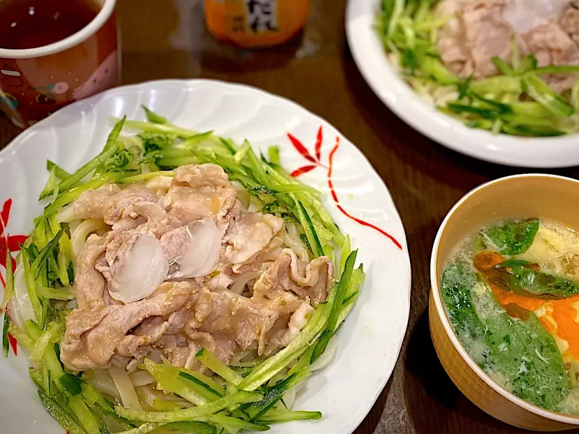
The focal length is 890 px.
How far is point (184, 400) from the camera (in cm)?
39.6
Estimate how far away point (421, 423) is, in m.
0.418
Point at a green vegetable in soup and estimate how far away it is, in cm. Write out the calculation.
Location: (503, 340)
Endpoints: (443, 273), (561, 402)
Size in pixels = √((561 - 443)² + (402 - 273)²) = 175 px
True size ≈ 7.7 cm
Distance = focal length · true size / size in pixels = 890 · 7.7 / 175 = 39.2 cm
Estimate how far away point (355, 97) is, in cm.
52.9
